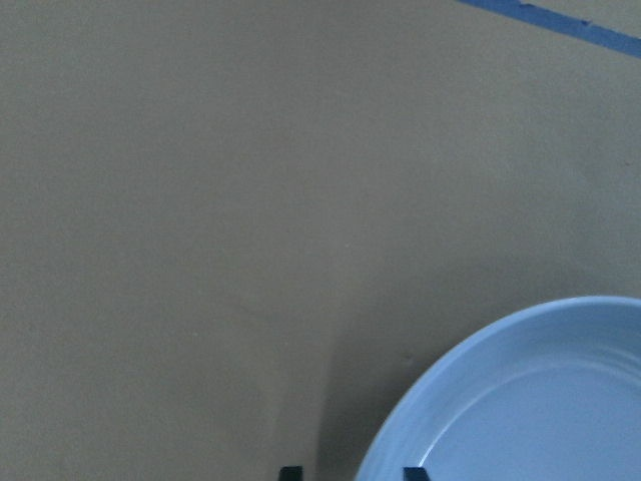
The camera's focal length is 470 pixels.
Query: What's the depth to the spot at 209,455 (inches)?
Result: approx. 6.5 inches
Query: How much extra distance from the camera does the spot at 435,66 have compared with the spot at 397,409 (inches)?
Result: approx. 1.1 inches
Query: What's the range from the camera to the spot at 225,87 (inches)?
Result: approx. 7.1 inches
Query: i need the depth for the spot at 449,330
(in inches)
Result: approx. 7.2 inches
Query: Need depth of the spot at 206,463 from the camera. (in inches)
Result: approx. 6.4 inches
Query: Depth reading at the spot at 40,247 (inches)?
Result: approx. 6.4 inches
